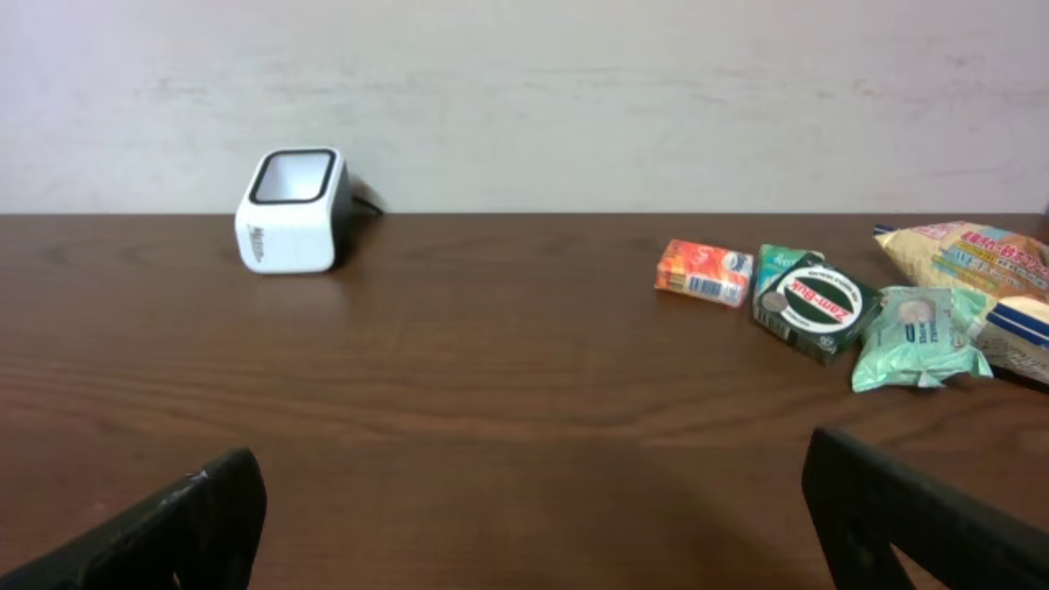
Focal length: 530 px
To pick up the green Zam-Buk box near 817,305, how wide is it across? 6.7 cm
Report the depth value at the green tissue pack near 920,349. 33.6 cm
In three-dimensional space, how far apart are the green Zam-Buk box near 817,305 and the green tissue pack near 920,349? 6.7 cm
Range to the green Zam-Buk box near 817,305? 38.1 cm
